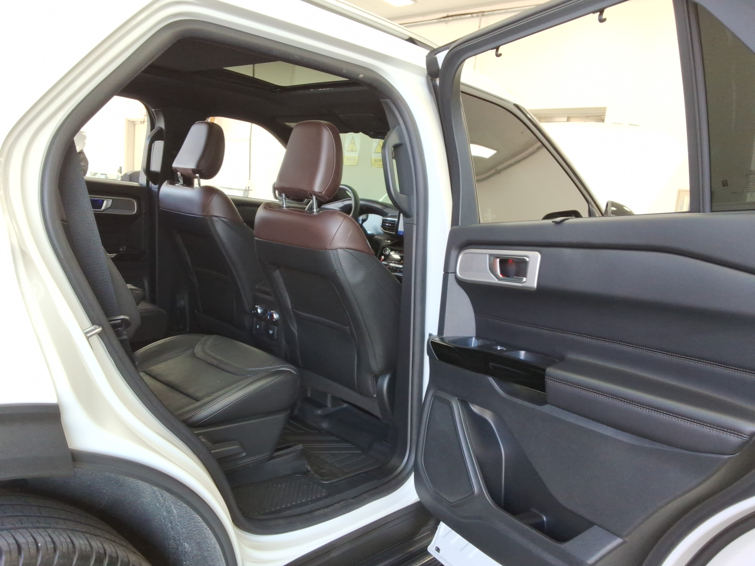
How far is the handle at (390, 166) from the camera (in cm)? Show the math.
Edges: (392, 128), (405, 217)
Actual span ~ 24.2 cm
Apparent span = sqrt((405 - 392)**2 + (217 - 128)**2) = 90 px
Focal length ~ 610 px
Depth = focal length * actual span / apparent span = 610 * 24.2 / 90 = 164.0 cm
